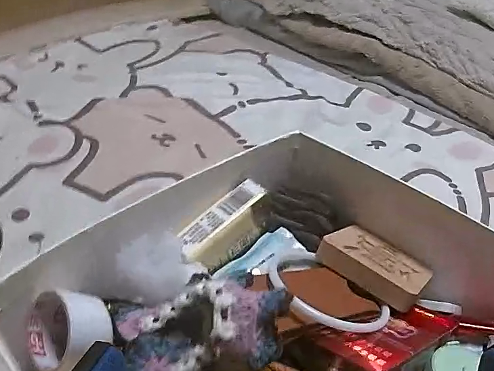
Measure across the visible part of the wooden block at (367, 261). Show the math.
Actual size ≈ 7.4 cm
Endpoints: (327, 235), (419, 294)
Apparent size = sqrt((419 - 327)^2 + (294 - 235)^2) = 109 px
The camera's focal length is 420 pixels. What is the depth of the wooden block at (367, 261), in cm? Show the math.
Depth = focal length * actual size / apparent size = 420 * 7.4 / 109 = 28.5 cm
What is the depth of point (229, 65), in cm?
70.8
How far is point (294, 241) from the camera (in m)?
0.295
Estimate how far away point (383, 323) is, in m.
0.241
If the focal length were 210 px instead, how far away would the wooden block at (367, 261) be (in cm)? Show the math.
Depth = focal length * actual size / apparent size = 210 * 7.4 / 109 = 14.3 cm
